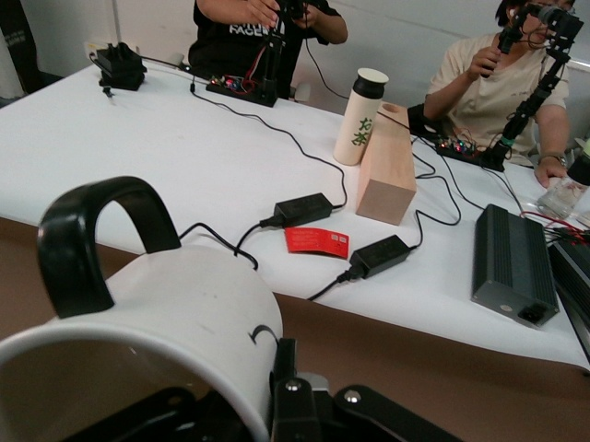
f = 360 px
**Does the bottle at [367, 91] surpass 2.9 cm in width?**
yes

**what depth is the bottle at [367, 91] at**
Depth: 75.0 cm.

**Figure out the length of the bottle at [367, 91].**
21.9 cm, roughly.

